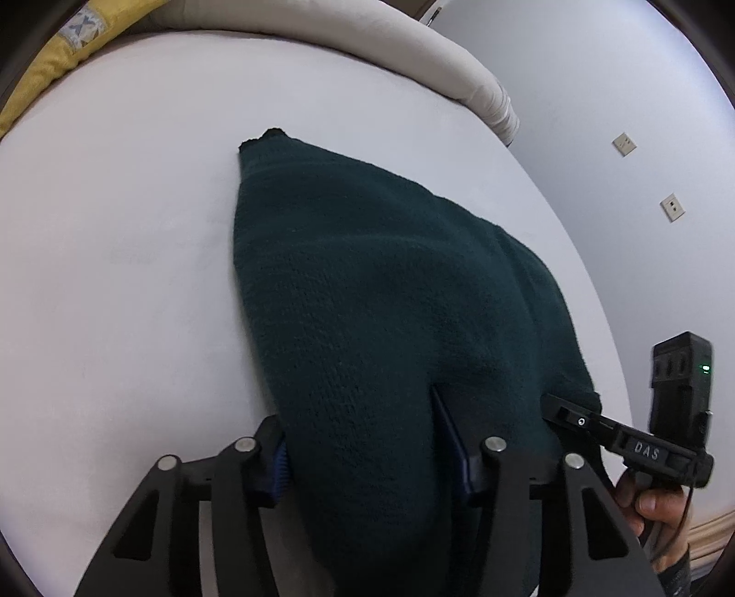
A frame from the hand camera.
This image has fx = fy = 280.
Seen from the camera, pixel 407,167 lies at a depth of 23 cm.
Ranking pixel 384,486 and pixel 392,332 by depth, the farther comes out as pixel 392,332.
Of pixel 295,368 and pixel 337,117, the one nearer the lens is pixel 295,368.
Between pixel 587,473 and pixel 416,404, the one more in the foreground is pixel 587,473.
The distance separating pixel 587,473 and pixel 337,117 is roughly 31 cm.
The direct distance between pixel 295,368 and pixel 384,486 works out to 6 cm.
